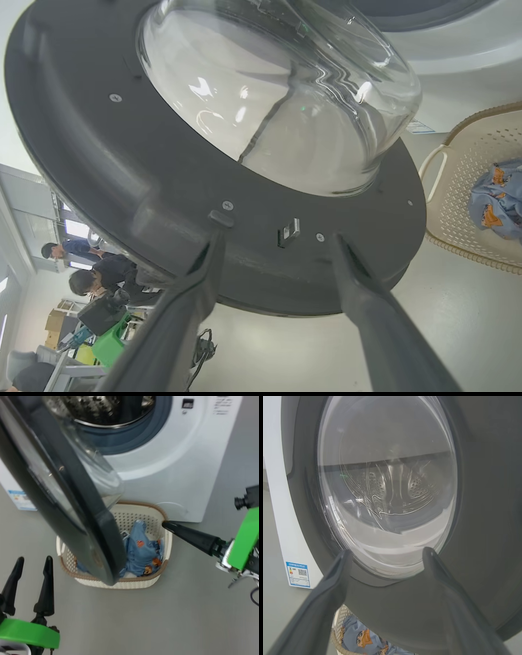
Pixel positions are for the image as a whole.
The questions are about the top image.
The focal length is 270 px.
From the viewpoint of this photo, pixel 433,169 is 46 cm away.
From the viewpoint of this photo, pixel 502,206 is 38 cm away.
From the viewpoint of this photo, pixel 511,356 is 37 cm away.
From the viewpoint of this photo, pixel 436,50 is 35 cm away.
